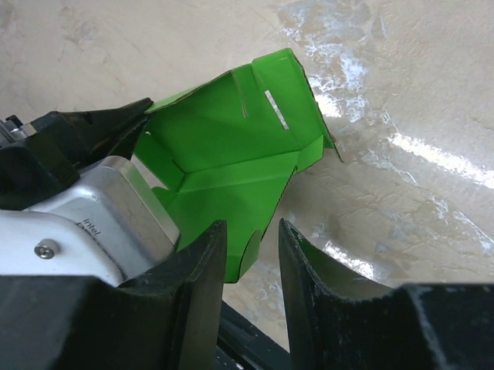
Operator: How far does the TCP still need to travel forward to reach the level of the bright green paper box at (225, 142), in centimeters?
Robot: roughly 10.2 centimeters
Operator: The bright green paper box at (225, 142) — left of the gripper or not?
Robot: yes
